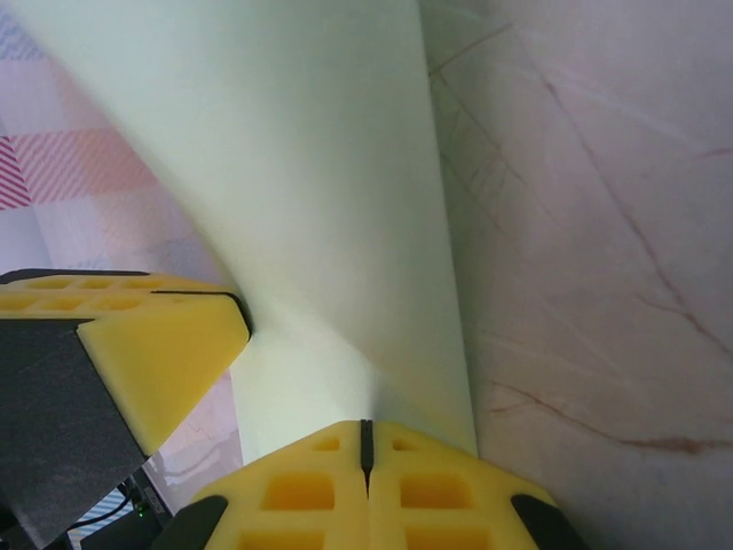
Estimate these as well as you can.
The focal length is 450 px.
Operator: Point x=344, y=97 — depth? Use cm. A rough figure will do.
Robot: roughly 7 cm
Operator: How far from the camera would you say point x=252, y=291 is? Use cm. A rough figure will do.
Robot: roughly 12 cm
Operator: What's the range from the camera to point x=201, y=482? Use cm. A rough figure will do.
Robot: roughly 25 cm
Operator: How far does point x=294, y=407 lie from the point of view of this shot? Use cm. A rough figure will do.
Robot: roughly 12 cm
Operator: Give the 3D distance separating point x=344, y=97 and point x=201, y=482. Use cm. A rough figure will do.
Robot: roughly 25 cm
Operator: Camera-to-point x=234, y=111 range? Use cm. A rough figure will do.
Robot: roughly 9 cm
